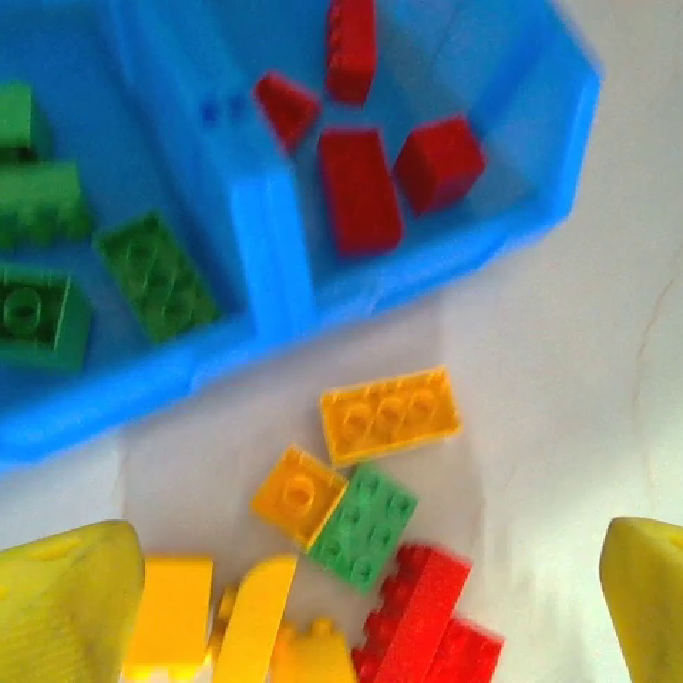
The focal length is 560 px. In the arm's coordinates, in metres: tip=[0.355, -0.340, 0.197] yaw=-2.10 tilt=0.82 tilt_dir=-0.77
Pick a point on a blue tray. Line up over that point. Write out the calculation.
Blue tray: pixel (94, 50)
Going straight down, the gripper lands at: (277, 544)
Error right in the picture ≈ -0.110 m
Error up in the picture ≈ 0.249 m
Picture right, in the arm's axes = (cos(yaw), sin(yaw)) = (cos(-2.10), sin(-2.10)) = (-0.505, -0.863)
Picture up, in the arm's axes = (-sin(yaw), cos(yaw)) = (0.863, -0.505)
Move = error right × picture right + error up × picture up = -0.110 × (-0.505, -0.863) + 0.249 × (0.863, -0.505) = (0.270, -0.031) m
New position = tip + move = (0.355, -0.340) + (0.270, -0.031) = (0.625, -0.371) m
Length of the move = √(0.270² + (-0.031)²) = 0.272 m
Lined up already (within 0.02 m)? 0.272 ≥ 0.02, so no
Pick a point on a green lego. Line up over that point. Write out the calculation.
Green lego: pixel (356, 544)
Going straight down, the gripper lands at: (277, 544)
Error right in the picture ≈ 0.033 m
Error up in the picture ≈ -0.001 m
Picture right, in the arm's axes = (cos(yaw), sin(yaw)) = (cos(-2.10), sin(-2.10)) = (-0.505, -0.863)
Picture up, in the arm's axes = (-sin(yaw), cos(yaw)) = (0.863, -0.505)
Move = error right × picture right + error up × picture up = 0.033 × (-0.505, -0.863) + (-0.001) × (0.863, -0.505) = (-0.018, -0.028) m
New position = tip + move = (0.355, -0.340) + (-0.018, -0.028) = (0.337, -0.368) m
Length of the move = √((-0.018)² + (-0.028)²) = 0.033 m
Lined up already (within 0.02 m)? 0.033 ≥ 0.02, so no
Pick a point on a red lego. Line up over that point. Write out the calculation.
Red lego: pixel (441, 162)
Going straight down, the gripper lands at: (277, 544)
Error right in the picture ≈ 0.071 m
Error up in the picture ≈ 0.183 m
Picture right, in the arm's axes = (cos(yaw), sin(yaw)) = (cos(-2.10), sin(-2.10)) = (-0.505, -0.863)
Picture up, in the arm's axes = (-sin(yaw), cos(yaw)) = (0.863, -0.505)
Move = error right × picture right + error up × picture up = 0.071 × (-0.505, -0.863) + 0.183 × (0.863, -0.505) = (0.122, -0.154) m
New position = tip + move = (0.355, -0.340) + (0.122, -0.154) = (0.477, -0.494) m
Length of the move = √(0.122² + (-0.154)²) = 0.196 m
Lined up already (within 0.02 m)? 0.196 ≥ 0.02, so no
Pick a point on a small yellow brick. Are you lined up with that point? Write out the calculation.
Small yellow brick: pixel (379, 419)
Going straight down, the gripper lands at: (277, 544)
Error right in the picture ≈ 0.043 m
Error up in the picture ≈ 0.054 m
Picture right, in the arm's axes = (cos(yaw), sin(yaw)) = (cos(-2.10), sin(-2.10)) = (-0.505, -0.863)
Picture up, in the arm's axes = (-sin(yaw), cos(yaw)) = (0.863, -0.505)
Move = error right × picture right + error up × picture up = 0.043 × (-0.505, -0.863) + 0.054 × (0.863, -0.505) = (0.025, -0.064) m
New position = tip + move = (0.355, -0.340) + (0.025, -0.064) = (0.380, -0.404) m
Length of the move = √(0.025² + (-0.064)²) = 0.069 m
Lined up (within 0.02 m)? 0.069 ≥ 0.02, so no
